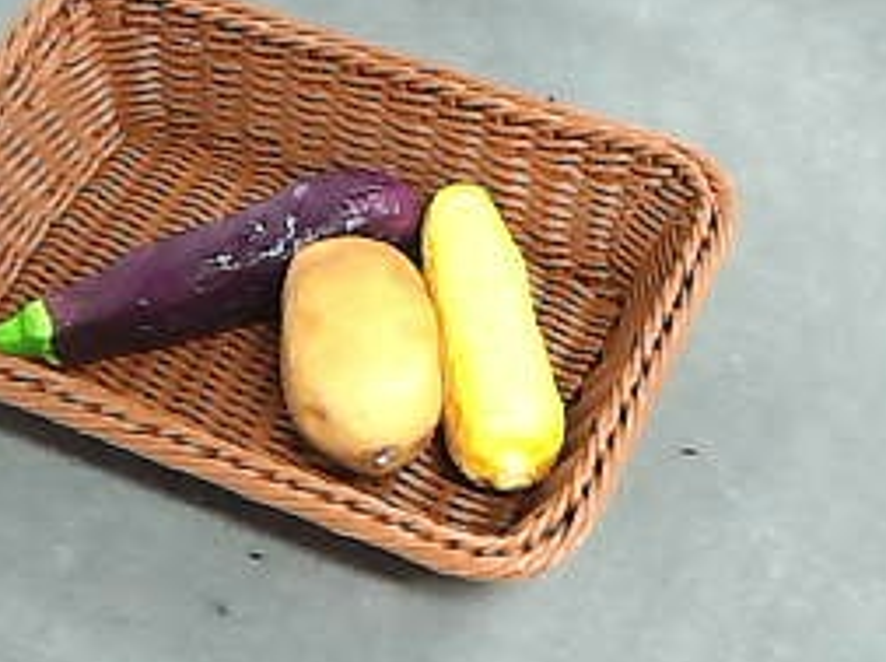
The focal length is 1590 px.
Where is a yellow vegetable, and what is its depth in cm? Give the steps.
Pixel: (495, 331)
Edge pixels: (438, 344), (539, 329)
Span in pixels = sqrt((539 - 438)^2 + (344 - 329)^2) = 102 px
Actual span ≈ 3.7 cm
Depth = focal length * actual span / span in pixels = 1590 * 3.7 / 102 = 57.7 cm
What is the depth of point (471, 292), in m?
0.567
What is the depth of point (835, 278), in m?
0.633
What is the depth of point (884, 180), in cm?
65.8
